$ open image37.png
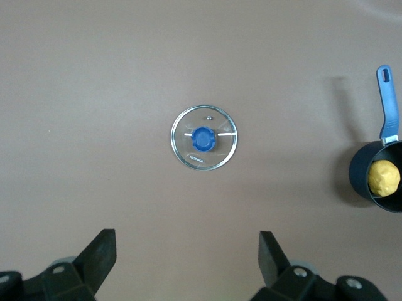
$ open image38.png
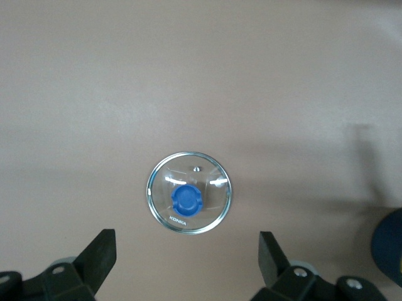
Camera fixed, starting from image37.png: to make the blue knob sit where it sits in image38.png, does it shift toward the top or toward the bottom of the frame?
toward the bottom
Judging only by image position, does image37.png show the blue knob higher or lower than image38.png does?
higher
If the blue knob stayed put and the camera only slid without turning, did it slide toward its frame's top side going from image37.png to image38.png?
yes
